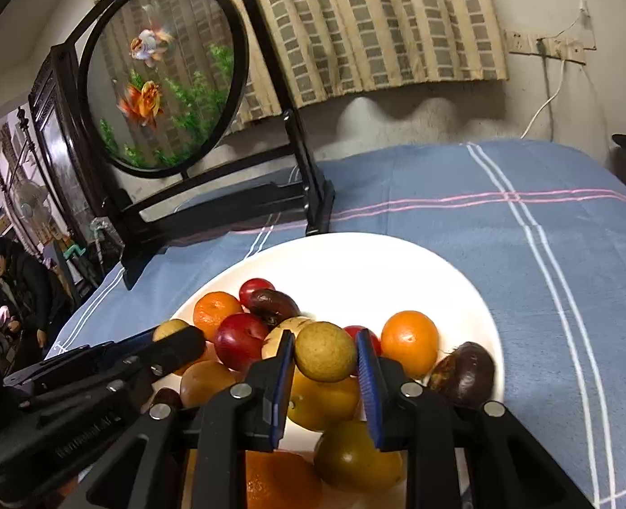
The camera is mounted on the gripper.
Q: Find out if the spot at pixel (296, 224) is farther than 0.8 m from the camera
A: Nope
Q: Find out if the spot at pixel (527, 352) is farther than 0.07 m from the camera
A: Yep
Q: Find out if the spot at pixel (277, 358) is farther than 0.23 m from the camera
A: Nope
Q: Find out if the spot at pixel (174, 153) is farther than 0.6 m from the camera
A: Nope
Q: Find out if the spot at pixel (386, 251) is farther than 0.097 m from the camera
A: Yep
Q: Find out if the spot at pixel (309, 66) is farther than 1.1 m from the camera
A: Nope
